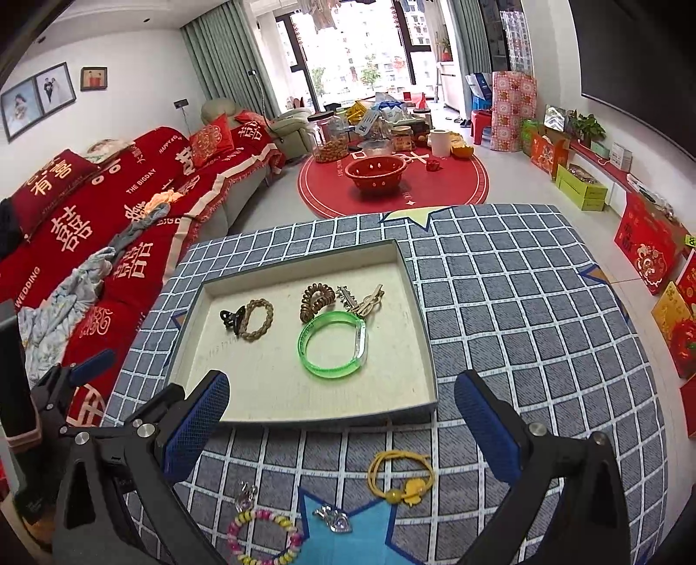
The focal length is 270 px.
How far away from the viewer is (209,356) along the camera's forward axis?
1.012 ft

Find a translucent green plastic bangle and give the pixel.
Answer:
(332, 343)

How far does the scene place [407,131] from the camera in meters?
0.888

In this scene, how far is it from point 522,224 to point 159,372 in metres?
0.596

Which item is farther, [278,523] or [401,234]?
[401,234]

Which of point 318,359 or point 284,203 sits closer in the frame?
point 318,359

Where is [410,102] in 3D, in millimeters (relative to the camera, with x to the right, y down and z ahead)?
(387, -1083, 1162)

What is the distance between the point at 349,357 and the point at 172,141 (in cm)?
233.9

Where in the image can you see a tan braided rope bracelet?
(258, 320)

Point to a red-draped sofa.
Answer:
[108,208]

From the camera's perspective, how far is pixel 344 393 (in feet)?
0.793

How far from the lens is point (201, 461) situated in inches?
8.53

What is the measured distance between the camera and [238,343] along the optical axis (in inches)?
12.23

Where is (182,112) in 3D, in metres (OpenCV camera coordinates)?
(-1.672, -1.949, 1.941)

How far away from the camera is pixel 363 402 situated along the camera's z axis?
23.1 cm

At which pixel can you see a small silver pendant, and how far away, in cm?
(332, 520), 16.2 cm

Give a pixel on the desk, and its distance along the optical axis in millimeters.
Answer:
(522,304), 256 millimeters

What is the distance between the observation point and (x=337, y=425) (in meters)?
0.212

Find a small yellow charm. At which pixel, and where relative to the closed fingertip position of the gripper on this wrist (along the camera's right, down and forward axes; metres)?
[413, 490], offset (0.056, 0.115, 0.034)

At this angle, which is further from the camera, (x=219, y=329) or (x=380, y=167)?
(x=380, y=167)

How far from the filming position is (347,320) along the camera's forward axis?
293 millimetres

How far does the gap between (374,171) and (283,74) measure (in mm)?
3780

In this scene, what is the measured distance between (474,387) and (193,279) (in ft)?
1.600
